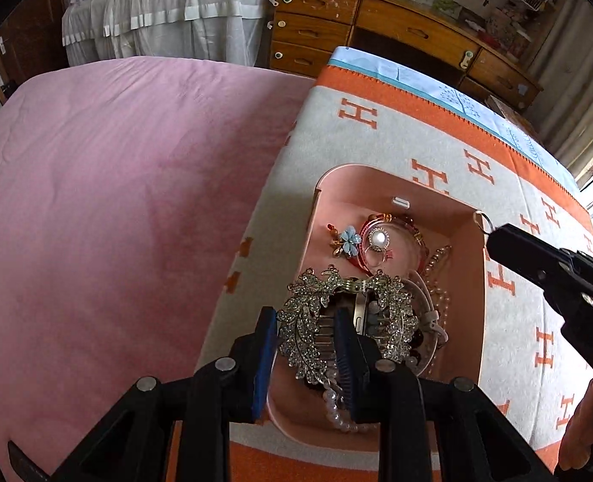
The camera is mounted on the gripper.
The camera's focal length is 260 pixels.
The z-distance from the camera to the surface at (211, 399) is 2.4 in.
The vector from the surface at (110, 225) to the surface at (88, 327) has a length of 6.0 in.
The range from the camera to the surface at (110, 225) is 12.5 in.
